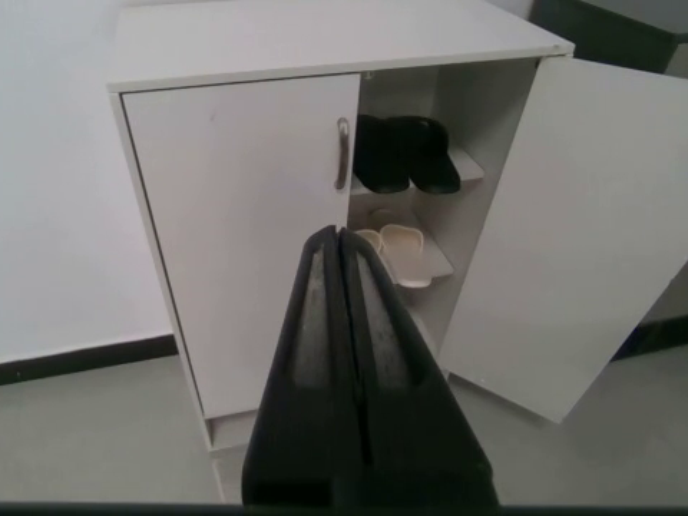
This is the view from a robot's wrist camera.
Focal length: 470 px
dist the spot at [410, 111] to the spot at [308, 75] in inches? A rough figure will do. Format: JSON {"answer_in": 19}
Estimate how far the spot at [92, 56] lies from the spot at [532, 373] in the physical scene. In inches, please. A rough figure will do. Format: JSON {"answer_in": 38}
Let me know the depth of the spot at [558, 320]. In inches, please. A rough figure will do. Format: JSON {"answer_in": 34}
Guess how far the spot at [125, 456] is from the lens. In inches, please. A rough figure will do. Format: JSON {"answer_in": 40}
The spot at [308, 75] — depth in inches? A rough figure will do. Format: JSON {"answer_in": 21}
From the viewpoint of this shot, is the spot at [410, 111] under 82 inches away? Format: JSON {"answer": true}
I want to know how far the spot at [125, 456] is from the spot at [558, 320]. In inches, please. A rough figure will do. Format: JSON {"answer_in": 37}
